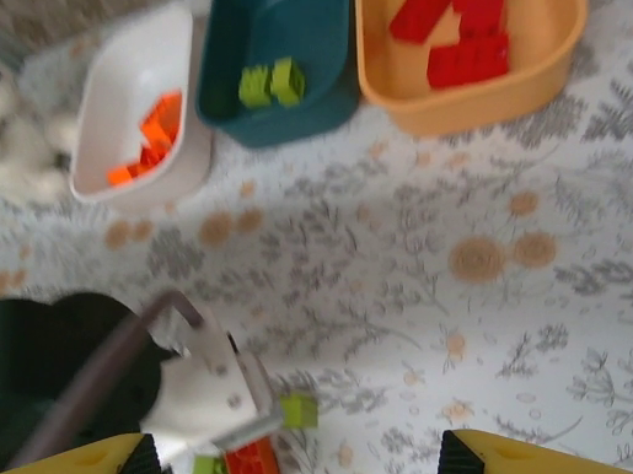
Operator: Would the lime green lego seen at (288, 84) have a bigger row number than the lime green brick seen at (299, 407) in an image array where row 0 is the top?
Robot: no
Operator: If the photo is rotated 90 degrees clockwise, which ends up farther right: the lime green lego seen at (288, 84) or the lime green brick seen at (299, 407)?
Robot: the lime green lego
